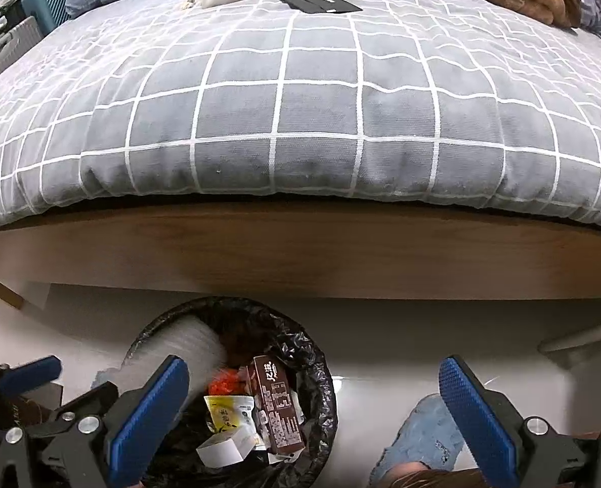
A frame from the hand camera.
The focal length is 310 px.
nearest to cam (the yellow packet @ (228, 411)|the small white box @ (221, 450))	the small white box
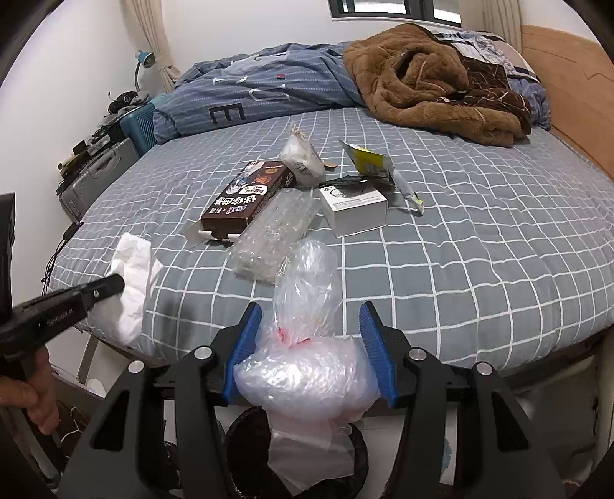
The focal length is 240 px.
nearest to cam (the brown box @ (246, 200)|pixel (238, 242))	pixel (238, 242)
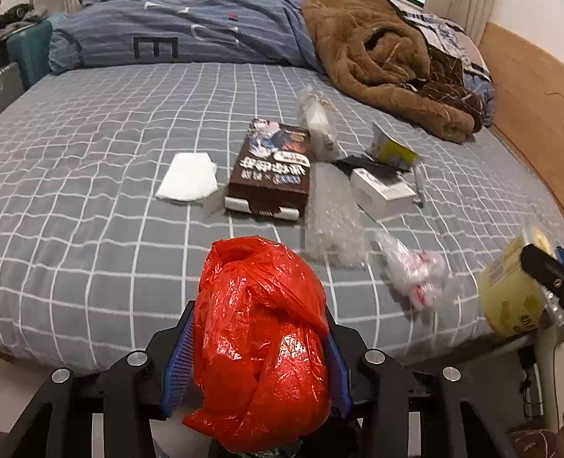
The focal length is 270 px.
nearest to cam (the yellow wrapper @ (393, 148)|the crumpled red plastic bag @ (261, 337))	the crumpled red plastic bag
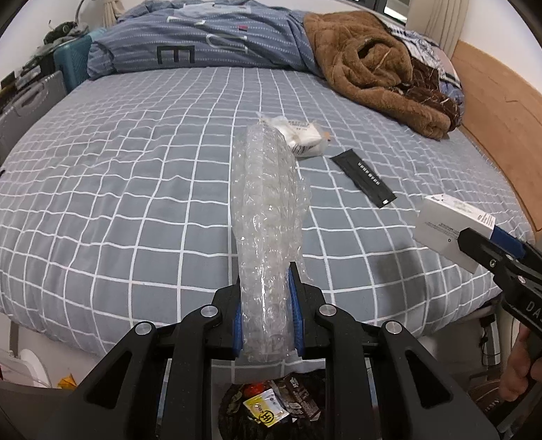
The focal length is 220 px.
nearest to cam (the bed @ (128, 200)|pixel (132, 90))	the bed @ (128, 200)
